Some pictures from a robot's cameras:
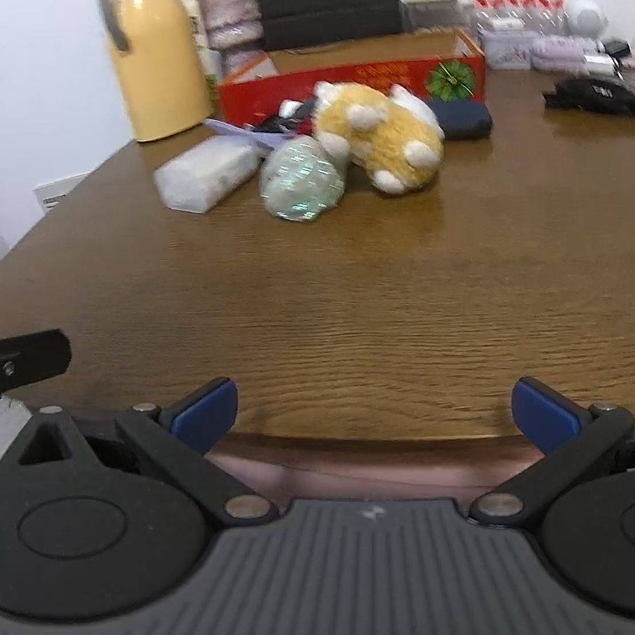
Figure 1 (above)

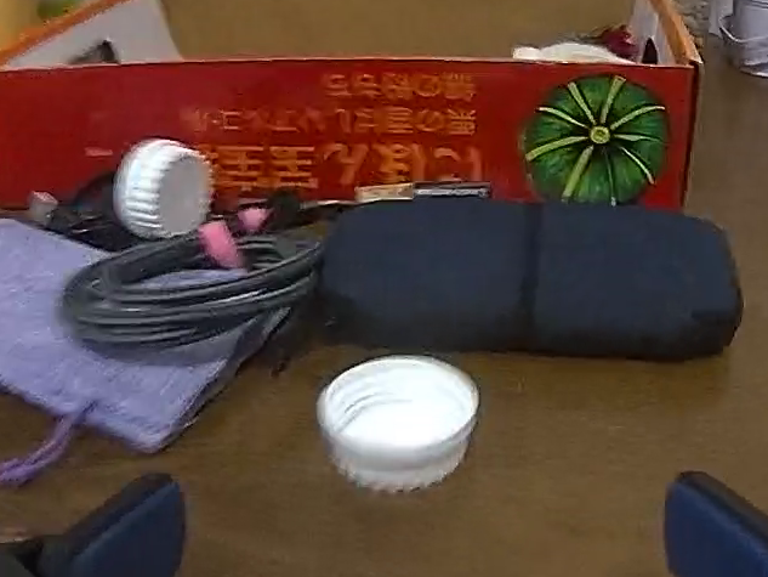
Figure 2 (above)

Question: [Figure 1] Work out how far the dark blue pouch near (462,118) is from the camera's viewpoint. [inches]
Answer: 15.3

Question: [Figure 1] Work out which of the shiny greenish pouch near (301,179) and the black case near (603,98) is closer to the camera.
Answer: shiny greenish pouch

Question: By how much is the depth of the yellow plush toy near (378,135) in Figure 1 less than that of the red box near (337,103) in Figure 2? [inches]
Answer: 2.6

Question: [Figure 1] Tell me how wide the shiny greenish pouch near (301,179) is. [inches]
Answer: 2.5

